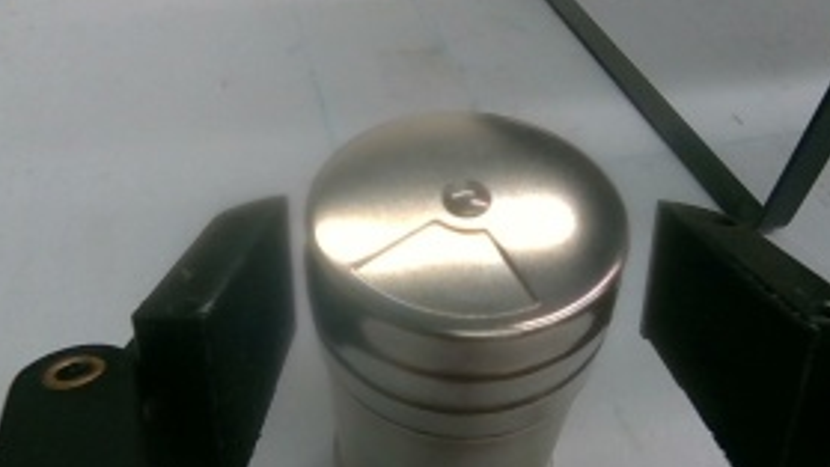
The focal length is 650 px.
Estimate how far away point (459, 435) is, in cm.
8.3
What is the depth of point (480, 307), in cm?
7.1
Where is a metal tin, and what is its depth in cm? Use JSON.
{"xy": [465, 215], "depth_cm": 8.1}
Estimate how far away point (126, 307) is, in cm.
16.8
